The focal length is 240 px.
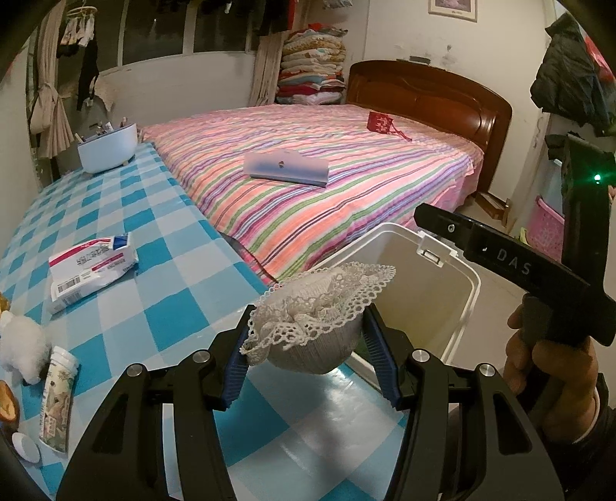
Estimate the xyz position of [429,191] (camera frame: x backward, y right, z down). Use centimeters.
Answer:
(-63.8, 36.4, -18.6)

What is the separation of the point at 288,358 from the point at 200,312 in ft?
0.491

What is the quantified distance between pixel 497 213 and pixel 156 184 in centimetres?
212.9

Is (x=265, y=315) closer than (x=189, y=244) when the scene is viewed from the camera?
Yes

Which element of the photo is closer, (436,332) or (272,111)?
(436,332)

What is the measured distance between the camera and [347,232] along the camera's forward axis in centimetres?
36.9

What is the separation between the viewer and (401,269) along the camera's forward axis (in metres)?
0.350

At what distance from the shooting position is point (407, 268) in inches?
13.53

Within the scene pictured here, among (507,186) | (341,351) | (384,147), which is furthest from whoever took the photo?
(507,186)

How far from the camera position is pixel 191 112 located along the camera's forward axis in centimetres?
210.7

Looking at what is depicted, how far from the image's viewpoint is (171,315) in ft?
0.641

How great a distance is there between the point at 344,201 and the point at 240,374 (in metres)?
0.354

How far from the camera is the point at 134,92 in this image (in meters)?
1.491

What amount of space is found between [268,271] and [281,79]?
9.486 ft

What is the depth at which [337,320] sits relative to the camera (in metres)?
0.090

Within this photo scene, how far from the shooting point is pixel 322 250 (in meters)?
0.332

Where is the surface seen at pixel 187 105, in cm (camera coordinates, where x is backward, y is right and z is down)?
(-201.9, -134.8, -164.8)

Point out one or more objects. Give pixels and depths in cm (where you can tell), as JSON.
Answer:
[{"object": "blue checked table", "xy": [116, 216], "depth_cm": 31.8}, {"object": "striped bed", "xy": [366, 200], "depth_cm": 41.8}, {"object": "pale bowl", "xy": [108, 148]}, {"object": "printed tube", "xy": [58, 397]}, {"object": "red pouch", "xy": [381, 121], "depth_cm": 96.1}, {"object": "white plush toy", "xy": [19, 347]}]
